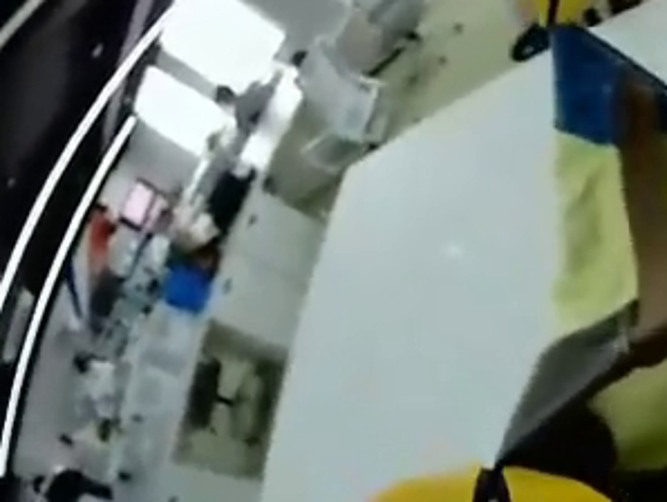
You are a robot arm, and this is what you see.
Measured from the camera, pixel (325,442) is 3.1 feet away.
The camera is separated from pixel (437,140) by 3.6 feet.
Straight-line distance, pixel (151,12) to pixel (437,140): 18.3 feet.
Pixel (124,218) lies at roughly 16.4 feet from the camera.
